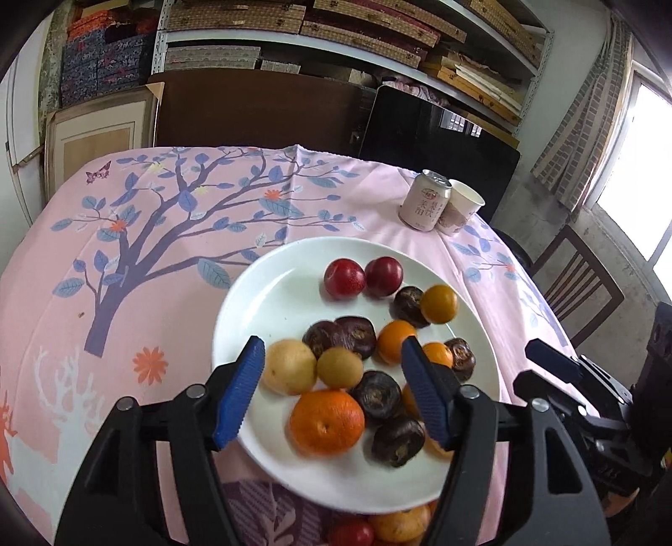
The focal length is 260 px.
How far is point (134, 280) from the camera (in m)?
0.20
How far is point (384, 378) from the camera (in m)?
0.18
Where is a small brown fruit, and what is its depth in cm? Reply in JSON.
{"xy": [340, 368], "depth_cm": 15.5}
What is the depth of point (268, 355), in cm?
16.0
